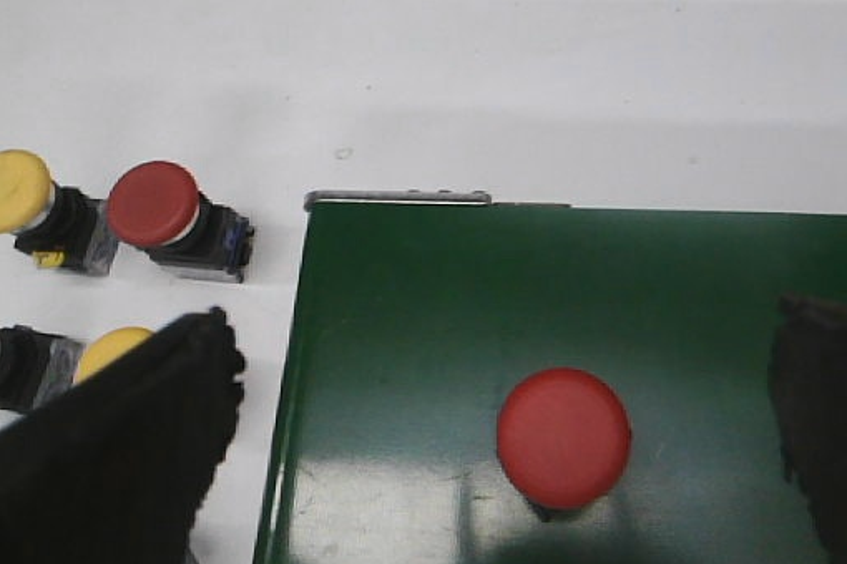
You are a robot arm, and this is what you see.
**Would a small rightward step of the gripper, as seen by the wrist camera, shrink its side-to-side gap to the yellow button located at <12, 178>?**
no

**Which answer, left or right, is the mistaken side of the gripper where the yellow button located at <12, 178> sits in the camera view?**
right

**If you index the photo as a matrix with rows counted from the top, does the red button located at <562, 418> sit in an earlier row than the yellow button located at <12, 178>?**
no

